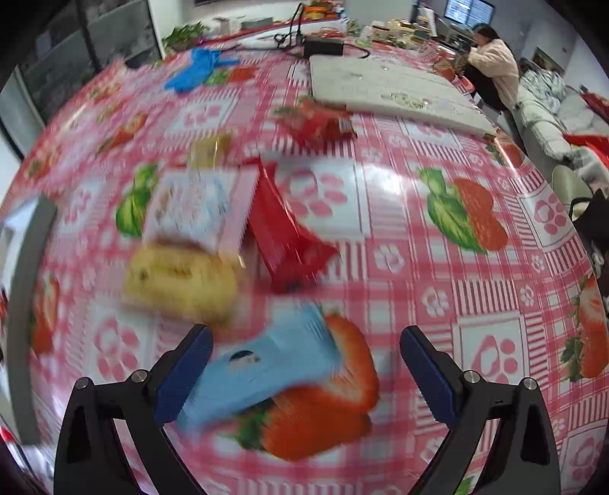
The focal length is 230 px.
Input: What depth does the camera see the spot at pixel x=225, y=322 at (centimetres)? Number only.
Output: 12.1
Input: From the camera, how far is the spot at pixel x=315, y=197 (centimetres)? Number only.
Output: 15.5
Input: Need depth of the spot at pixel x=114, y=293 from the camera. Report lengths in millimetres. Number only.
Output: 124
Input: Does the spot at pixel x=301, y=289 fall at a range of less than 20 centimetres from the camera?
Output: Yep.
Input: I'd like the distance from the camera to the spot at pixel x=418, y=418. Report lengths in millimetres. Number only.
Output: 99
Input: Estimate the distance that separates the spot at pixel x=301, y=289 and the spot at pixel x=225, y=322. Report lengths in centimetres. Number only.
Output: 4.6
